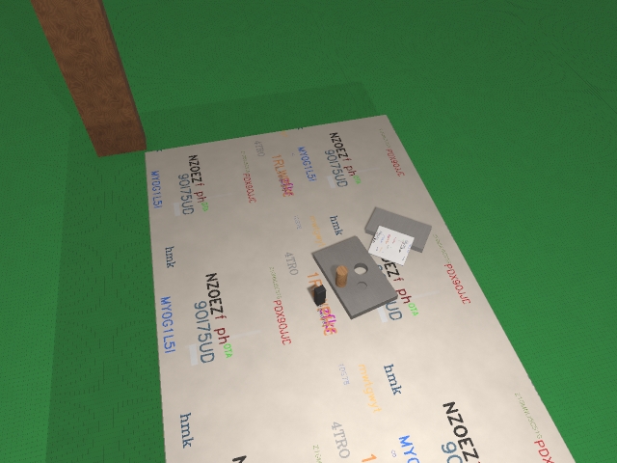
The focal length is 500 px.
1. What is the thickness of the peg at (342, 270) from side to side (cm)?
about 2.3 centimetres
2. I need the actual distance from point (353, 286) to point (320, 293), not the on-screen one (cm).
about 8.3 centimetres
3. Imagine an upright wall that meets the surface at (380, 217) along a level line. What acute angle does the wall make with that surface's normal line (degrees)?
about 0°
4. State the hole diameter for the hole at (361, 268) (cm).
about 3.0 centimetres
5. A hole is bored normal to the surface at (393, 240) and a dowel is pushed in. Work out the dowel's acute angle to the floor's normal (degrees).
about 16°
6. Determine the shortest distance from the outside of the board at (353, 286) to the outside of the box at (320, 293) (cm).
about 2.8 centimetres
